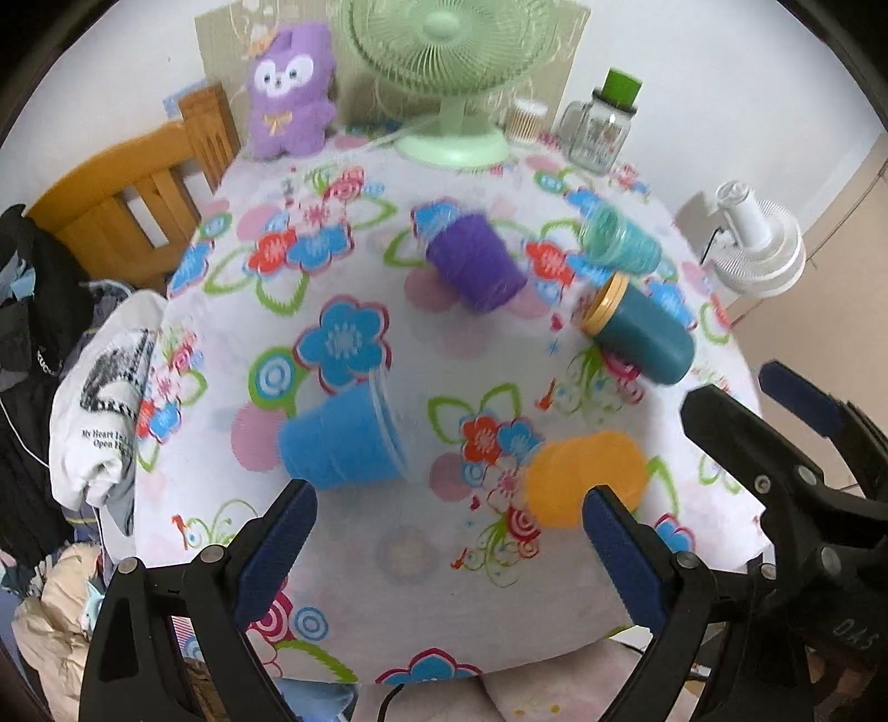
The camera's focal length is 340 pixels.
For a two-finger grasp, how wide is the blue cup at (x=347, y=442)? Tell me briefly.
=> The span of the blue cup at (x=347, y=442) from edge to edge is 0.055 m.
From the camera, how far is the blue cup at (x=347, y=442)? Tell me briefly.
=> The estimated depth of the blue cup at (x=347, y=442) from the camera is 0.189 m.
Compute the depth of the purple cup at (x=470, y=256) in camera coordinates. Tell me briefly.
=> The purple cup at (x=470, y=256) sits 0.260 m from the camera.
